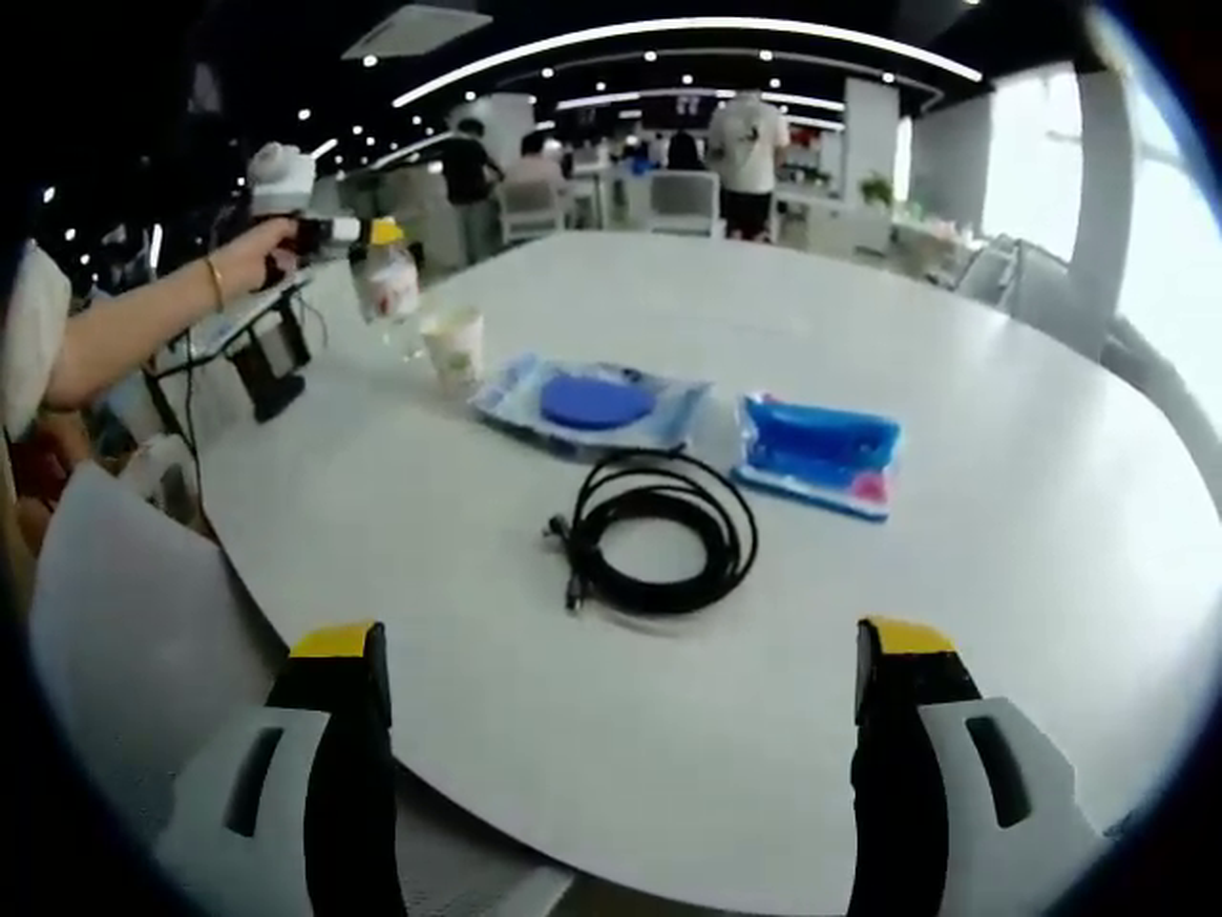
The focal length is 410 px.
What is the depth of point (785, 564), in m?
0.236
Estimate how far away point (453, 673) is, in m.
0.189
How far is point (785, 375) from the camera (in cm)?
41.1
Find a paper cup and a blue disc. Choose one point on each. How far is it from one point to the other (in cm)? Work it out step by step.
Paper cup: pixel (451, 333), depth ≈ 36.9 cm
Blue disc: pixel (583, 402), depth ≈ 36.2 cm
Offset across the image ≈ 15.4 cm
Depth offset = 36.9 - 36.2 = 0.7 cm
Total distance = sqrt(offset across the image^2 + depth offset^2) = sqrt(15.4^2 + 0.7^2) = 15.4 cm
